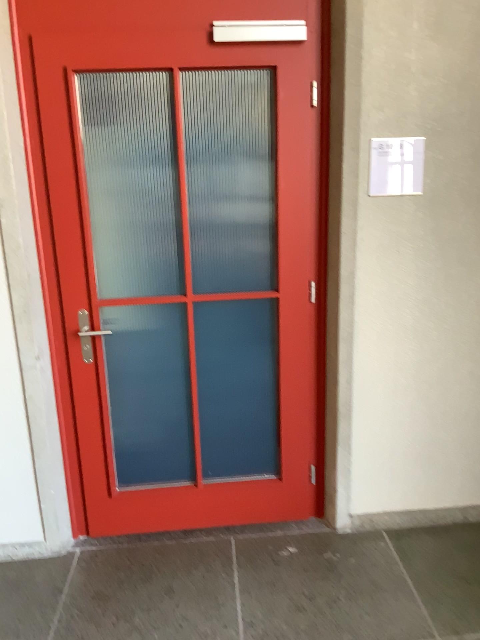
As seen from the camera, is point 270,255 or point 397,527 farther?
point 397,527

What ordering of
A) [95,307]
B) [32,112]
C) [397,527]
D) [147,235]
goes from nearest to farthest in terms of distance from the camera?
1. [32,112]
2. [95,307]
3. [397,527]
4. [147,235]

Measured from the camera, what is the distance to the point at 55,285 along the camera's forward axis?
215 cm

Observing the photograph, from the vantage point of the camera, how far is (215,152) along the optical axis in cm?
211

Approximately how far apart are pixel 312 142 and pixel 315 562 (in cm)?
173

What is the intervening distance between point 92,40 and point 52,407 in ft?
4.72

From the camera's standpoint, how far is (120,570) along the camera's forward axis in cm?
224

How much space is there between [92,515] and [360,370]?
4.51ft

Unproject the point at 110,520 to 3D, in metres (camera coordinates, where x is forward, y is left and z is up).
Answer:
(2.44, 0.59, -0.95)

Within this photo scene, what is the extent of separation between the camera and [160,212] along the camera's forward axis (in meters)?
2.23

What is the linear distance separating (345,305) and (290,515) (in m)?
1.05

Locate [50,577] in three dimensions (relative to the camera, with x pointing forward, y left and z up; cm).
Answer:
(221, 78, -110)

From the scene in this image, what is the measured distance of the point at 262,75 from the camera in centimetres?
203

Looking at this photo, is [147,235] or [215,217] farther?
[147,235]

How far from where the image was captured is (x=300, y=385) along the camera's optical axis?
2.35 metres

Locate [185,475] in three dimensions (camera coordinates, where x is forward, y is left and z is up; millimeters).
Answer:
(2434, 247, -741)

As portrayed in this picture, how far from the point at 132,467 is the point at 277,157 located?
4.91 ft

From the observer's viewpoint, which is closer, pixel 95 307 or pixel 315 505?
pixel 95 307

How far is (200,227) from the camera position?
2.18 meters

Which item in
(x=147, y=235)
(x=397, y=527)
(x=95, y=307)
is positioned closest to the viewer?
(x=95, y=307)

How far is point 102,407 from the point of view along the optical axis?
2.29 metres

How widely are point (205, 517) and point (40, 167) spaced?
168 cm

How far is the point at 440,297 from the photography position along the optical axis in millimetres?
2236
